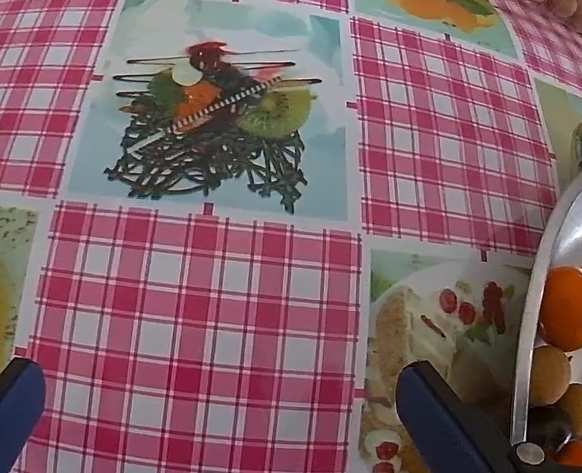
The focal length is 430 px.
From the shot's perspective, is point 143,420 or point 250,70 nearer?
point 143,420

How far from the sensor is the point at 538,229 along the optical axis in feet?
0.64

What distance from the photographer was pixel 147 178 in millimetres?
161

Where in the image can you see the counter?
[196, 276]

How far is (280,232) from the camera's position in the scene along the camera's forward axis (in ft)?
0.54

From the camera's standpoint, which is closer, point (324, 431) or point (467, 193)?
point (324, 431)

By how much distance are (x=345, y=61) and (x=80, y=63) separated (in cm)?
13.1

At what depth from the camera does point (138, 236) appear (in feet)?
0.50

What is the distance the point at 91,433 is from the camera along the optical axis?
5.01 inches

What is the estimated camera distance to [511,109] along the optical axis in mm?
216

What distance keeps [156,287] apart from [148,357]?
26mm

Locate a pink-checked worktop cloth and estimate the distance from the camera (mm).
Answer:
[196,318], 149 mm

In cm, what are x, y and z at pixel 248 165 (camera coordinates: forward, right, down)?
(17.2, -1.7, -2.9)

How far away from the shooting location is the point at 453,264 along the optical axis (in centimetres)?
17.7

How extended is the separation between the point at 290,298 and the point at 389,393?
2.15 inches

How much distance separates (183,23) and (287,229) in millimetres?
118

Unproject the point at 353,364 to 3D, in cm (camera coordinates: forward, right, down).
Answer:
(15.5, 2.5, 4.8)

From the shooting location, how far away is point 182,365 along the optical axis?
0.468ft

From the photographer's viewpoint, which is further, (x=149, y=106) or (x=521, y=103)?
(x=521, y=103)
